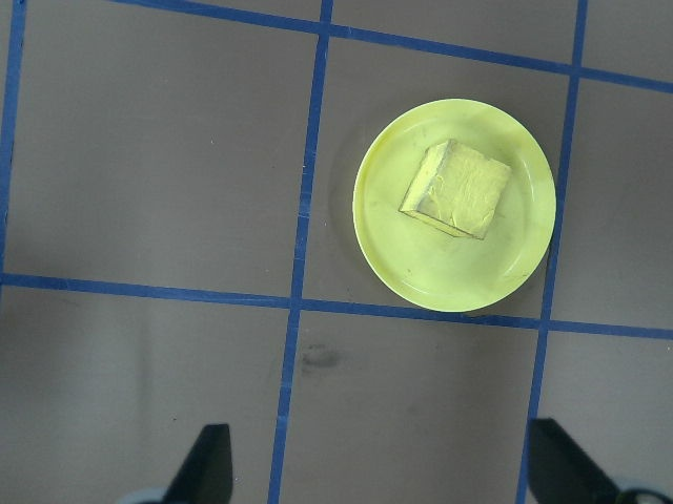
**Quick one: depth of the spot at pixel (346, 151) (centimeters)? Return JSON.**
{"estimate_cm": 42.3}

**Quick one: depth of the spot at pixel (341, 397) (centimeters)? Return JSON.**
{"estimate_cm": 43.7}

**Quick one: depth of the spot at pixel (614, 169) (centimeters)? Return JSON.**
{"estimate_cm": 46.0}

**Quick one: depth of the spot at pixel (303, 389) (centimeters)? Return JSON.**
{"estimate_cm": 43.1}

**Quick one: depth of the spot at pixel (452, 225) (centimeters)? Return JSON.**
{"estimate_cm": 37.7}

**Quick one: depth of the spot at pixel (640, 246) (centimeters)? Return JSON.**
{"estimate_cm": 47.0}

**Estimate, in the real 3D scene, the distance from the spot at pixel (614, 169) to the spot at pixel (640, 246). Give it in centimeters. Return JSON.**
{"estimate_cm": 8.0}

**I need the actual distance from the spot at pixel (341, 397) to the spot at pixel (303, 389), not the on-screen one. Give it in centimeters. Return JSON.**
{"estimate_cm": 3.5}

